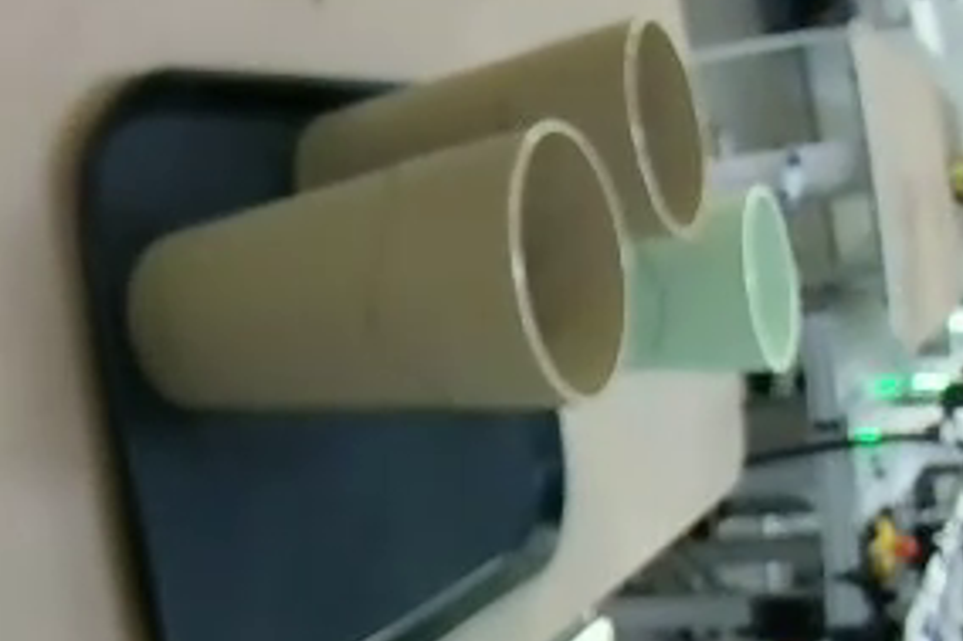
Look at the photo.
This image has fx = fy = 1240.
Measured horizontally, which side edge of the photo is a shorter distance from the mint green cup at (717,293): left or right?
Right.

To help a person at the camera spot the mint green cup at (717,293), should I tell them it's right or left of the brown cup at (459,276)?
Right.

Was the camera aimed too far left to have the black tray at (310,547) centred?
No.

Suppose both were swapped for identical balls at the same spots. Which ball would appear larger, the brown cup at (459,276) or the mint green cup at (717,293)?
The brown cup.

